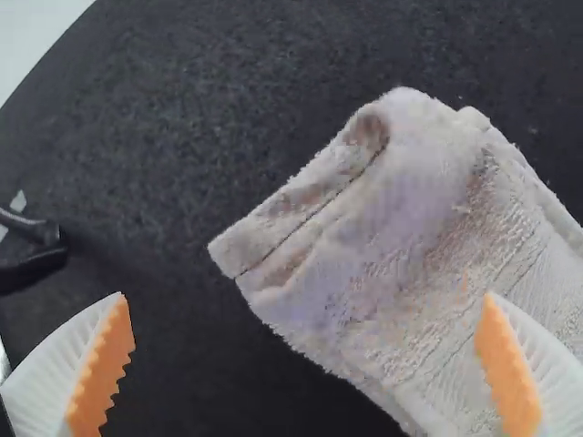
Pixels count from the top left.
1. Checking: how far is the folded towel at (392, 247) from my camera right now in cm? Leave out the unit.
16.8
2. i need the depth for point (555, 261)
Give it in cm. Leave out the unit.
16.5
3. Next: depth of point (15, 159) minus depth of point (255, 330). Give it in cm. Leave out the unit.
9.4
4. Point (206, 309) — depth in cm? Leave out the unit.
22.9
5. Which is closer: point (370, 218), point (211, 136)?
point (370, 218)
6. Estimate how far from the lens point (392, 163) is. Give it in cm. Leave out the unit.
16.3
